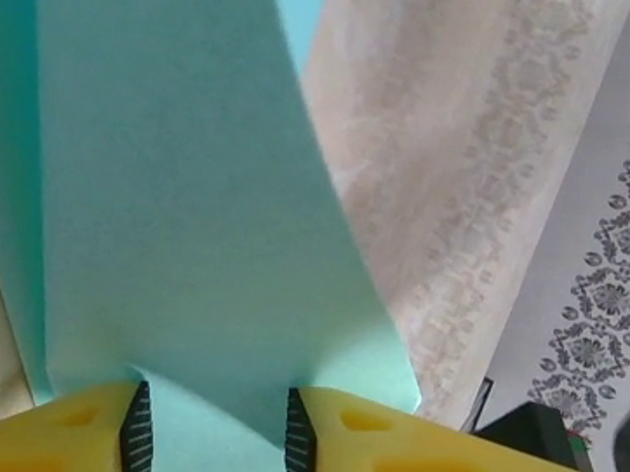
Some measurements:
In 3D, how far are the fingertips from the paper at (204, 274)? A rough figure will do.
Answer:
approx. 1 inch
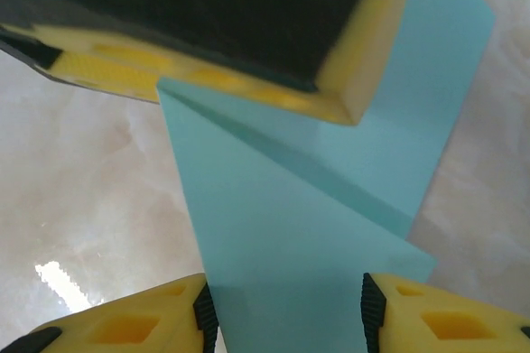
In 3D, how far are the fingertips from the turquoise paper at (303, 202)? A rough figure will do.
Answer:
approx. 1 inch
